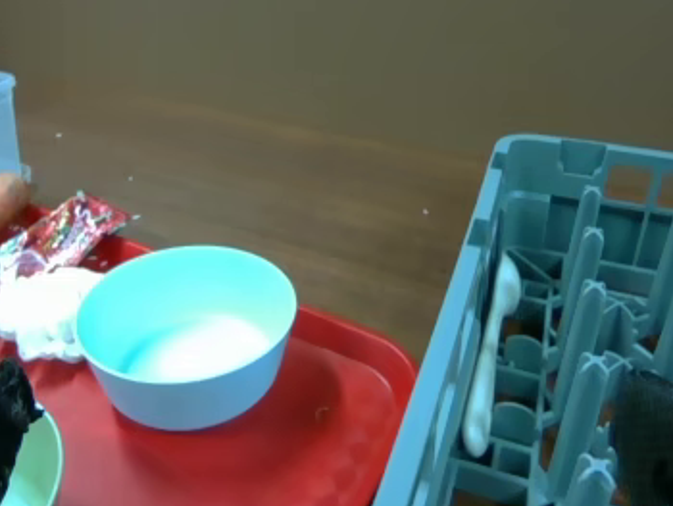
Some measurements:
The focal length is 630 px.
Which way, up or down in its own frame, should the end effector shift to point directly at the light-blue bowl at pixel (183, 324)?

down

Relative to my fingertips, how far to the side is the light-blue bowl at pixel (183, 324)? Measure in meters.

0.085 to the left

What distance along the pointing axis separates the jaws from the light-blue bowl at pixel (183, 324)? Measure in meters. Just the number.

0.242

